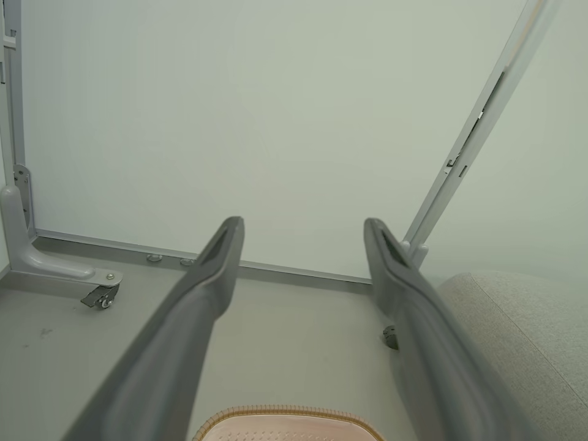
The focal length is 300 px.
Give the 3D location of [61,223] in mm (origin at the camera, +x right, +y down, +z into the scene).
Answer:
(-531, 7, 673)

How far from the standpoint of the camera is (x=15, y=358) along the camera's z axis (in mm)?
508

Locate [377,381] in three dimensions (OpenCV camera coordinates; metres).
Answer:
(0.195, 0.376, 0.700)

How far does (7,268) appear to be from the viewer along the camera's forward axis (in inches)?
21.98

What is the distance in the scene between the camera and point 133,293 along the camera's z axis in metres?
0.707

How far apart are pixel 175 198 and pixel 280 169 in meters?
0.250

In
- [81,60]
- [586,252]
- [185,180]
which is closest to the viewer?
[81,60]

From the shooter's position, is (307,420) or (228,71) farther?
(228,71)

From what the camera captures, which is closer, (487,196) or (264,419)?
(264,419)

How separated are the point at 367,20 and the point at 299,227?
0.482 m

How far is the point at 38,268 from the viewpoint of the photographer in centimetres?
57.7

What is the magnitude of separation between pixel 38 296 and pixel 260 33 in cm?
70.6

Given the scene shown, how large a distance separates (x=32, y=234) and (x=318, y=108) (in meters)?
0.704

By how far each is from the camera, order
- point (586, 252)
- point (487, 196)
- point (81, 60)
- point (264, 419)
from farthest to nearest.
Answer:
point (586, 252), point (487, 196), point (81, 60), point (264, 419)

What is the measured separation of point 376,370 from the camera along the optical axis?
2.387 ft

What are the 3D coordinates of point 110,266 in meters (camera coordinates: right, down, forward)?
(-0.465, 0.116, 0.758)

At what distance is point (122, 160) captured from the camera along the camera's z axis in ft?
2.053

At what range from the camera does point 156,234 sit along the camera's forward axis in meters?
0.728

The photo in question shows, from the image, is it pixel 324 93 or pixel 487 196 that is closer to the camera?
pixel 324 93

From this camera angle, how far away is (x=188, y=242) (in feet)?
2.478

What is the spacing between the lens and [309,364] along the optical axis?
2.263 feet

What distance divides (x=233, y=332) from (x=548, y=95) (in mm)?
949

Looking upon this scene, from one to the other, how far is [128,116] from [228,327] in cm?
50.5
